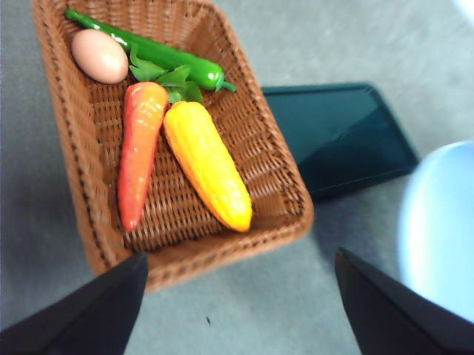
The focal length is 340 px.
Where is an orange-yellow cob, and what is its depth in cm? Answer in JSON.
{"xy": [207, 163], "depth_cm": 30.7}
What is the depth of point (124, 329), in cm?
10.3
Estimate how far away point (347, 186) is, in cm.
43.7
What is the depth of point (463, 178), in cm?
32.7
